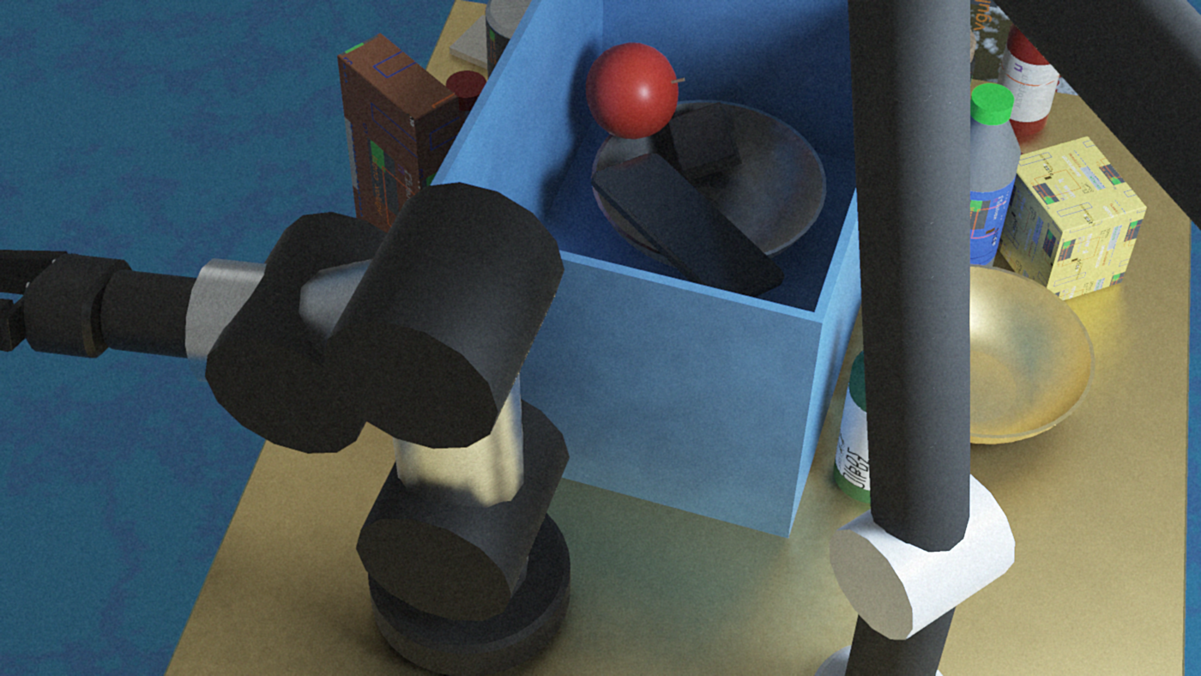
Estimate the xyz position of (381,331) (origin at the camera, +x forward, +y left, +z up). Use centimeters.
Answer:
(95.5, 11.3, 0.3)

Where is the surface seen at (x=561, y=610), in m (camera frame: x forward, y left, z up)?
(1.191, 0.025, -0.175)

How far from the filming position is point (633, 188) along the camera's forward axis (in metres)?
1.353

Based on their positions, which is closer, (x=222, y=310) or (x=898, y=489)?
(x=898, y=489)

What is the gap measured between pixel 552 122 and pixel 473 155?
189 mm

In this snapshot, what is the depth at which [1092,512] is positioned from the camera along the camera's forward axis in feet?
4.176

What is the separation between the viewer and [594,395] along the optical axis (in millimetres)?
1207

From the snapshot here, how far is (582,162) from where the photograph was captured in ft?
4.884

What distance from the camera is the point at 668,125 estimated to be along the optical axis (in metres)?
1.426

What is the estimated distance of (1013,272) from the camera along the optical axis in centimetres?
135.8

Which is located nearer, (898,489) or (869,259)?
(869,259)

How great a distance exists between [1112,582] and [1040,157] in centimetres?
33.4

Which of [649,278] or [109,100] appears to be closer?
[649,278]

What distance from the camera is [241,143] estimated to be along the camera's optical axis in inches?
106.86

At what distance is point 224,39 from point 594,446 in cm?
180.1

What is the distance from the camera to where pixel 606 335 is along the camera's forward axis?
3.803ft

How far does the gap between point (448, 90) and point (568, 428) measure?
0.250 m

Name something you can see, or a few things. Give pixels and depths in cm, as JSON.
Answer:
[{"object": "phone", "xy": [686, 226], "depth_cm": 134.0}]
